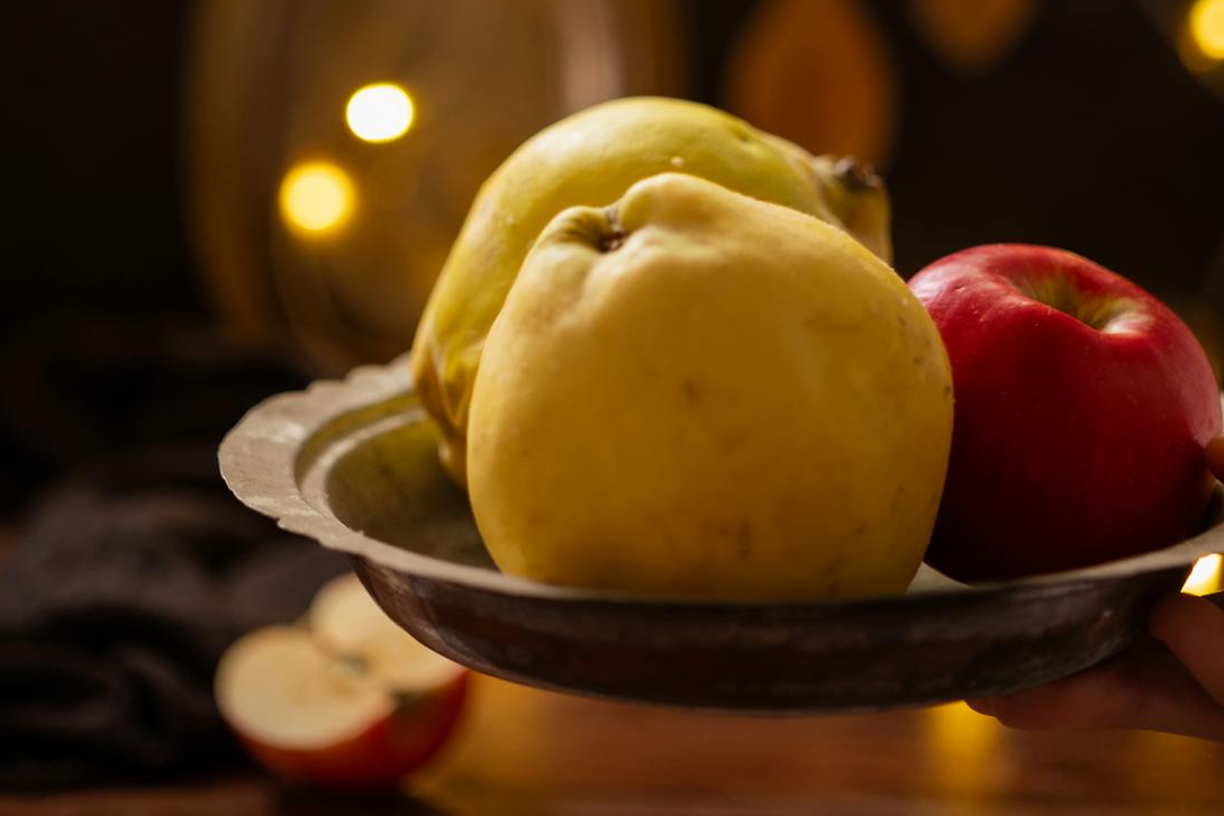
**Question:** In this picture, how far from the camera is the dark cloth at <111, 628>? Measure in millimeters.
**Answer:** about 887 mm

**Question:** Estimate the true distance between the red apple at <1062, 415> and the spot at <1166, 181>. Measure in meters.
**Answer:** about 0.730 m

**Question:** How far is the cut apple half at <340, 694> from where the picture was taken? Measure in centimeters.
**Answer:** about 80.5 cm

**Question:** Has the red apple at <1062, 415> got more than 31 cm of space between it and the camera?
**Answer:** yes

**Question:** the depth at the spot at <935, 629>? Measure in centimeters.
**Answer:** about 49.0 cm

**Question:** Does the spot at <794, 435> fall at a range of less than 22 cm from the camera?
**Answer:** no

